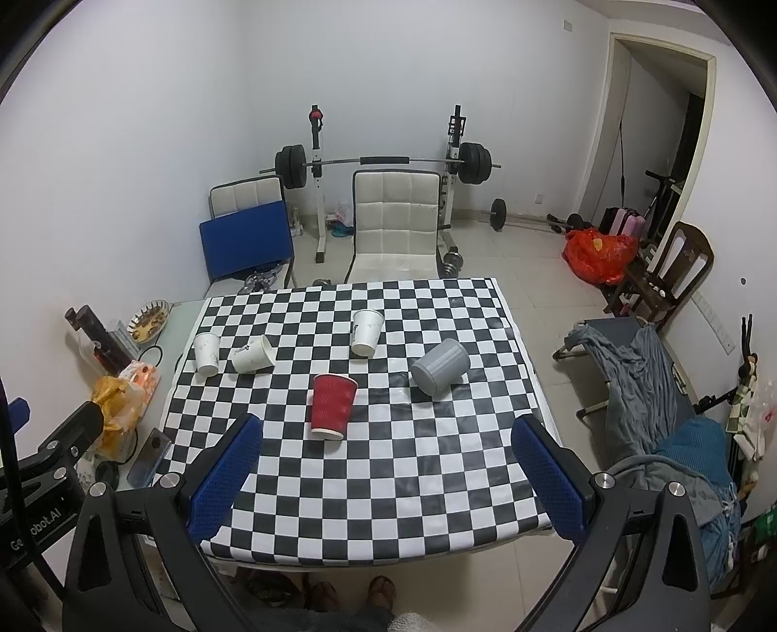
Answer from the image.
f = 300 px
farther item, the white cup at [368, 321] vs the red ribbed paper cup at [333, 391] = The white cup
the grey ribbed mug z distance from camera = 60.6 cm
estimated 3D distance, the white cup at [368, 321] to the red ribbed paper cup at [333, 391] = 20.3 cm
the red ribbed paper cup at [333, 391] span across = 7.6 cm
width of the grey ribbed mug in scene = 8.1 cm
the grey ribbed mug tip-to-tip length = 12.6 cm
